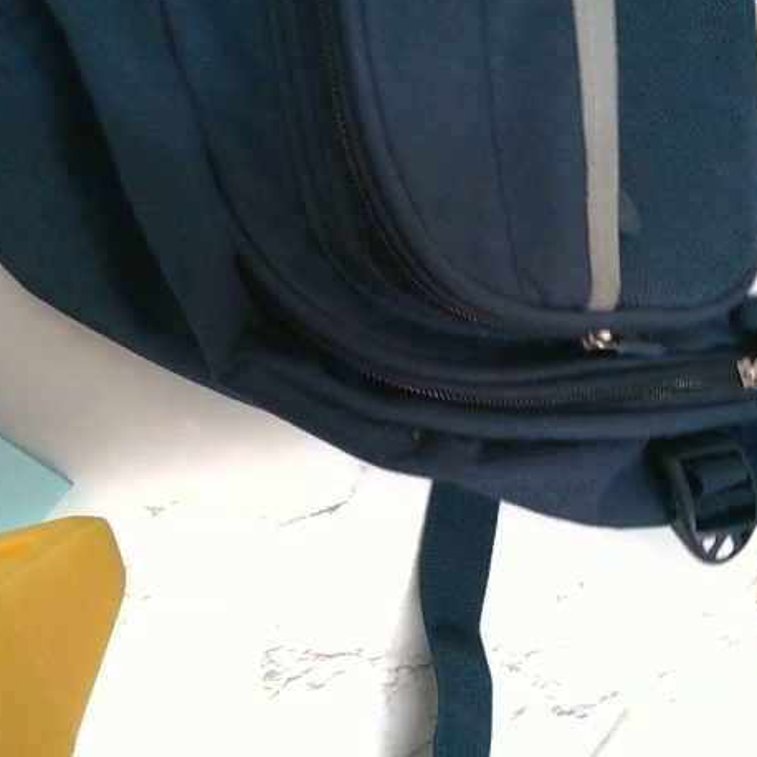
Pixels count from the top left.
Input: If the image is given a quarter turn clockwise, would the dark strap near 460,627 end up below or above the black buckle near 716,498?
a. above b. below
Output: a. above
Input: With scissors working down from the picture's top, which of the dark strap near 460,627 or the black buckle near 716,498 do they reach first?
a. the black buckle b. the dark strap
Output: a. the black buckle
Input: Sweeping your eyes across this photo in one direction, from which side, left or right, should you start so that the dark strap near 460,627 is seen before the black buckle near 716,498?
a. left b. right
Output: a. left
